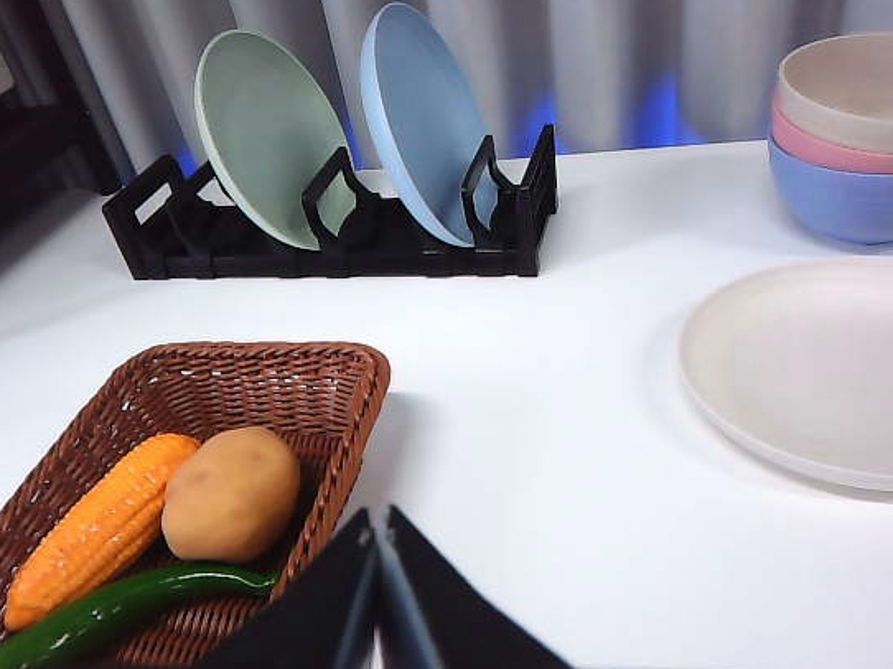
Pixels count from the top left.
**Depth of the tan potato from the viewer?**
Approximately 15.0 inches.

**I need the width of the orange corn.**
Approximately 1.7 inches.

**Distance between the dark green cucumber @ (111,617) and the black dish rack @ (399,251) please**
Approximately 15.2 inches.

